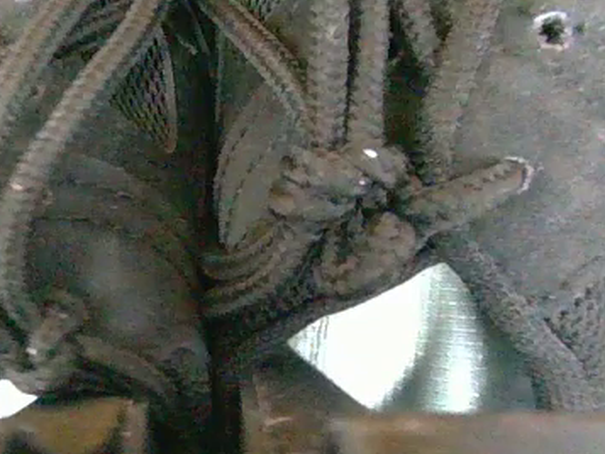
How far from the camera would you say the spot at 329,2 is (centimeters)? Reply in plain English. The spot at 329,2 has a depth from the camera of 7.4cm.
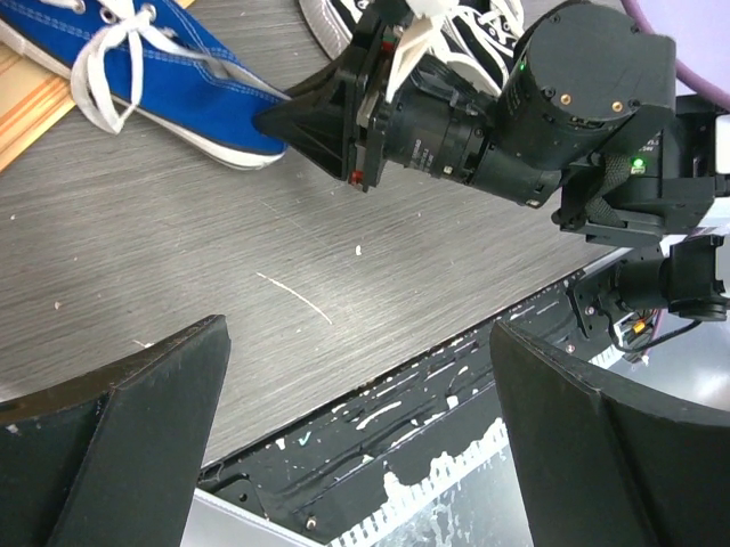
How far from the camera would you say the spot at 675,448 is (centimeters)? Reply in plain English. The spot at 675,448 has a depth from the camera of 6.2cm.
